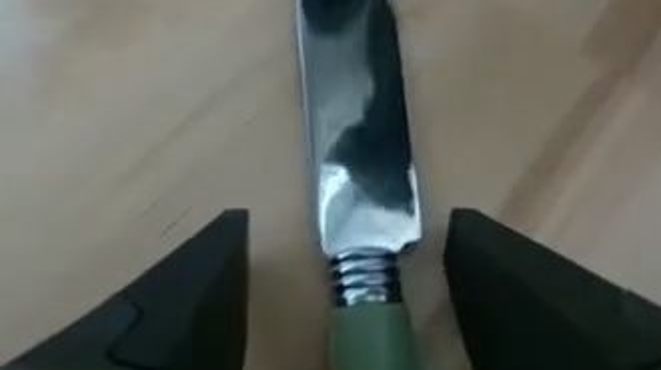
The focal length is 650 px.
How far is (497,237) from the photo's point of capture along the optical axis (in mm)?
95

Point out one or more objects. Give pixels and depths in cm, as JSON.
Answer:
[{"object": "green-handled knife", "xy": [353, 119], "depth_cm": 10.7}]

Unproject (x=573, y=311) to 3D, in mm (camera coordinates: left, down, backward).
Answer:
(-26, 13, -73)

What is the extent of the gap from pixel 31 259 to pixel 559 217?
0.086 meters

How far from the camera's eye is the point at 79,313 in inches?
4.04

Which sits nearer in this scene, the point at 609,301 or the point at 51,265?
the point at 609,301

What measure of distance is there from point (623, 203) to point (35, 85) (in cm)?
10.4

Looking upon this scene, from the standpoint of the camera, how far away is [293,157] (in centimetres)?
11.0

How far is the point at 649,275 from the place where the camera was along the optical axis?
0.337 feet

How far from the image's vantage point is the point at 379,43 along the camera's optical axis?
0.111 m

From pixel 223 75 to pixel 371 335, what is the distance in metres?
0.052

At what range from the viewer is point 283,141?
0.364ft

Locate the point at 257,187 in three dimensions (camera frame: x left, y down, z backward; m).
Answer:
(0.012, 0.000, -0.109)

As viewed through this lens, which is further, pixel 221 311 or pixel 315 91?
pixel 315 91

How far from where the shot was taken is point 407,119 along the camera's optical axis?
108 millimetres

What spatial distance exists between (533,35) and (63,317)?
0.093m

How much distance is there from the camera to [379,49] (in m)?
0.111
